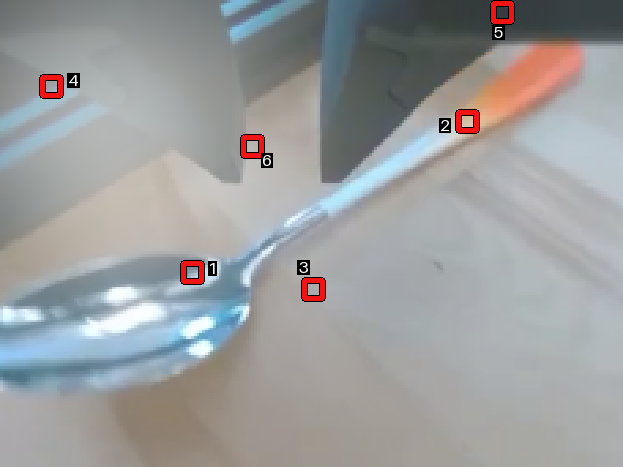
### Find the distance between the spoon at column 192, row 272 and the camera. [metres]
Measured from the camera, the spoon at column 192, row 272 is 0.120 meters away.

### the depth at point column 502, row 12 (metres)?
The distance from the camera to point column 502, row 12 is 0.034 meters.

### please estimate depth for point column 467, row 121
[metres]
The distance from the camera to point column 467, row 121 comes out to 0.153 meters.

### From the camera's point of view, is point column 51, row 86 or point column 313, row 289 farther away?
Of point column 313, row 289 and point column 51, row 86, the more remote from the camera is point column 51, row 86.

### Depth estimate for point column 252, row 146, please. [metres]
Point column 252, row 146 is at a depth of 0.155 meters.

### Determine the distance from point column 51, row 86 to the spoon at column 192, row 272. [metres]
The distance from point column 51, row 86 to the spoon at column 192, row 272 is 0.069 meters.

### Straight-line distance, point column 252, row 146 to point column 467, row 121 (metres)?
The straight-line distance between point column 252, row 146 and point column 467, row 121 is 0.061 meters.

